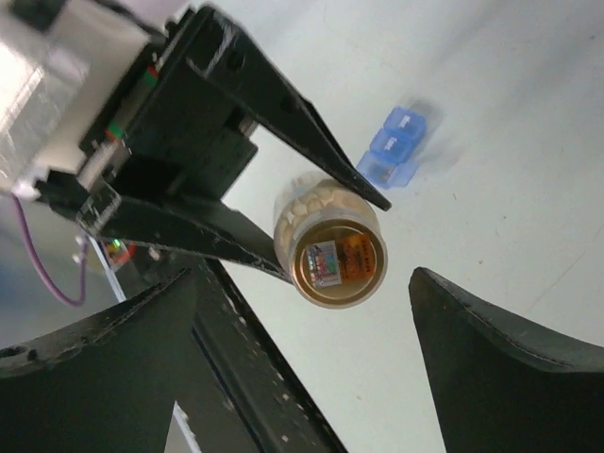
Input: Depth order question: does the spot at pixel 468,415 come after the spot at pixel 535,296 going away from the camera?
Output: No.
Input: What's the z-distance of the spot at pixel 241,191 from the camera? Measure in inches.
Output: 20.3 in.
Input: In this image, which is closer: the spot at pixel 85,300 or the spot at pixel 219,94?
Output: The spot at pixel 219,94.
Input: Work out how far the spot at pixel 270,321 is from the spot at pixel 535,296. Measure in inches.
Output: 10.3 in.
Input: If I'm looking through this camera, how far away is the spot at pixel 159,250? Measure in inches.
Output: 20.7 in.
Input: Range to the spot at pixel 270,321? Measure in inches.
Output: 17.6 in.
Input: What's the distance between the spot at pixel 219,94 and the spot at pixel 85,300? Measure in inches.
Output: 19.3 in.
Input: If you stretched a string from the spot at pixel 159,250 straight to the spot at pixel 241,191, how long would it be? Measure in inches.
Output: 5.2 in.
